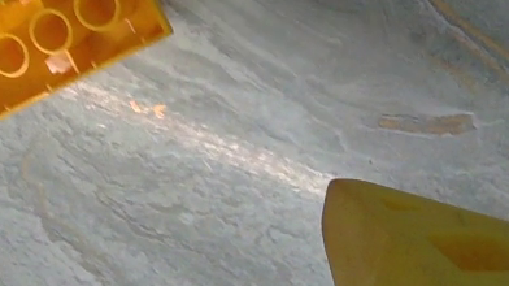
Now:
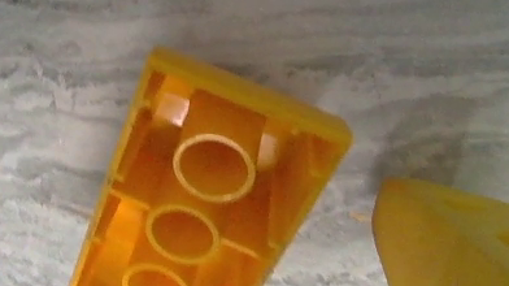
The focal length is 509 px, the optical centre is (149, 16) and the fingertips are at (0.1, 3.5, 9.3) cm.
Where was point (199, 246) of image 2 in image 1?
[53, 44]
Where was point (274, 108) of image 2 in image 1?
out of view
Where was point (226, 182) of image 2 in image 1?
[96, 19]
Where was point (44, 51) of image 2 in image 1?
out of view
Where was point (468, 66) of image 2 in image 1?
[242, 61]
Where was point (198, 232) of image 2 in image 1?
[59, 36]
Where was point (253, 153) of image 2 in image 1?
[121, 14]
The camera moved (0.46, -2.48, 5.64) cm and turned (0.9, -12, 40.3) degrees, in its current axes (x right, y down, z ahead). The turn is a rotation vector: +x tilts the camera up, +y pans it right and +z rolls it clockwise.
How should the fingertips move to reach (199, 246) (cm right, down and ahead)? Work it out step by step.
Same point in image 1: (53, 44)
Lens distortion: small
Without the rotation = (53, 44) rotated by (-0.9, 12, -40.3) degrees = (195, 70)
Shift in y = 70 - 246 = -176 px
Pixels from centre = 70 - 16 = 54 px
Depth = (focal length · move down - pixels from centre · move ahead) / shift = (509 · (-2.48) - 54 · 5.64) / (-176) = (-1262.32 - 304.56) / (-176) = -1566.88 / (-176) = 8.9 cm
Right of the camera = (x - centre x) · depth / focal length = (199 - 149) · 8.9 / 509 = 0.9 cm
Down from the camera = (y - centre y) · depth / focal length = (246 - 16) · 8.9 / 509 = 4.0 cm
From the fingertips = (right, down, depth) - fingertips = (0.9, 4.0, 8.9) - (0.1, 3.5, 9.3) = (0.8, 0.5, -0.4) cm
Between the fingers? yes
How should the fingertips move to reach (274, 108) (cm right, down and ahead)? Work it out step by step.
Same point in image 1: out of view, so can't triangulate
Depth by eye ≈ 7.7 cm
Right of the camera = (x - centre x) · depth / focal length = (274 - 149) · 7.7 / 509 = 1.9 cm
Down from the camera = (y - centre y) · depth / focal length = (108 - 16) · 7.7 / 509 = 1.4 cm
From the fingertips = (right, down, depth) - fingertips = (1.9, 1.4, 7.7) - (0.1, 3.5, 9.3) = (1.8, -2.1, -1.6) cm
Between the fingers? no
